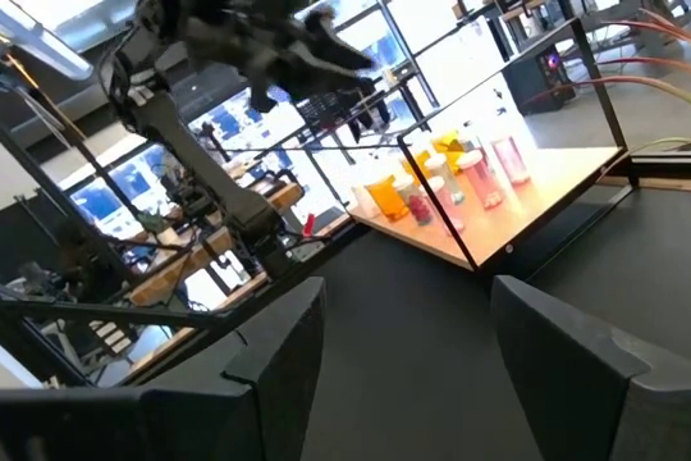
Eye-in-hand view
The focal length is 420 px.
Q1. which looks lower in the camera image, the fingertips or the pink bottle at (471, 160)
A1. the fingertips

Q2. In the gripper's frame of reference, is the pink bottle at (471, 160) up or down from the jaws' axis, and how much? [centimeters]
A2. down by 4.7 centimetres

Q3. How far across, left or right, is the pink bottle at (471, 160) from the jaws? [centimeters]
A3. right by 10.2 centimetres

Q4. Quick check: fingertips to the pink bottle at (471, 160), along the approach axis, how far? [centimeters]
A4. 41.2 centimetres

